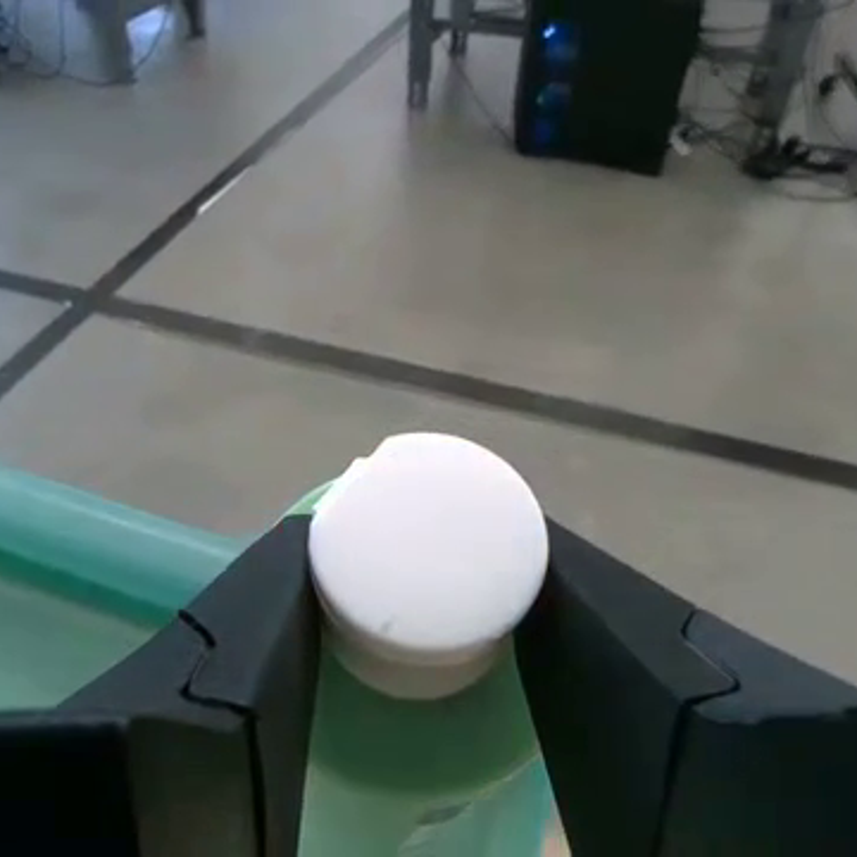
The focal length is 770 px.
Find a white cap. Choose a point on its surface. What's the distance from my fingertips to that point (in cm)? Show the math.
Where the fingertips would meet: at (426, 552), depth ≈ 10.9 cm
White cap: at (436, 624), depth ≈ 8.1 cm
Ahead = object depth − fingertip depth = 8.1 − 10.9 = -2.8 cm
Right of the fingertips ≈ -0.2 cm
Down from the fingertips ≈ 0.3 cm
Total distance = √(ahead² + right² + down²) = √((-2.8)² + (-0.2)² + 0.3²) = 2.8 cm
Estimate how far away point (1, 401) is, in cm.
163.1
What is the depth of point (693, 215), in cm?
223.6
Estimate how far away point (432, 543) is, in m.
0.086
